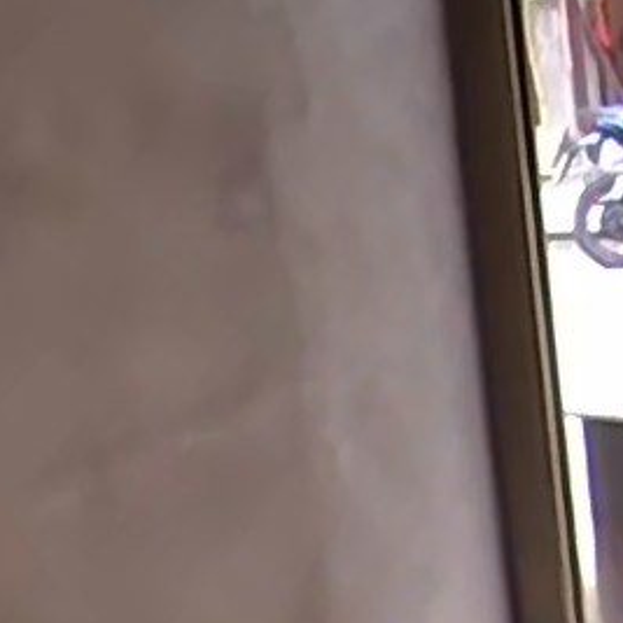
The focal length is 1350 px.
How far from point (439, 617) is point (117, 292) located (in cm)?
55.2

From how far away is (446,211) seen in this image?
1.617m

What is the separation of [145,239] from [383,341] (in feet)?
1.198

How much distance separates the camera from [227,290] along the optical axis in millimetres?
1298

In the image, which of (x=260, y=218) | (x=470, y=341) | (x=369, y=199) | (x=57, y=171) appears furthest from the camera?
(x=470, y=341)

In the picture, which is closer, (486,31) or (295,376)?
(295,376)

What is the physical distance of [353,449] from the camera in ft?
4.747

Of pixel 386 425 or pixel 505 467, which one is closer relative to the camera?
pixel 386 425

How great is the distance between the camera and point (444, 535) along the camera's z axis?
5.058 ft

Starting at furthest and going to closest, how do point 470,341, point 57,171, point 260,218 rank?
point 470,341 → point 260,218 → point 57,171

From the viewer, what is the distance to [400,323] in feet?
4.945

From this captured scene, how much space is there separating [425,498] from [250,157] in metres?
0.459

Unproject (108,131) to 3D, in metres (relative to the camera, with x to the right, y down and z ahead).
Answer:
(-0.173, -0.153, 1.139)

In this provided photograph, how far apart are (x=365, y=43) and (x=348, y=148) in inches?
4.66

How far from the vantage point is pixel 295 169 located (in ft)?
4.419

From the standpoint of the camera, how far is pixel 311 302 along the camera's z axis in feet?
4.543

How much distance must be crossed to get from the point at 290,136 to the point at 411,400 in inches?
13.76

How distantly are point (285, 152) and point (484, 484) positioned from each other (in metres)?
0.522

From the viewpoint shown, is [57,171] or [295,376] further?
[295,376]

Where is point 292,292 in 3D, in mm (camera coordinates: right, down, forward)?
(-19, -19, 1360)

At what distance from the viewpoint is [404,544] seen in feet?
4.892

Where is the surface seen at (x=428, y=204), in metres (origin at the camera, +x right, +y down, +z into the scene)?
(0.134, -0.124, 1.567)

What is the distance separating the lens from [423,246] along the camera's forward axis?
1549mm
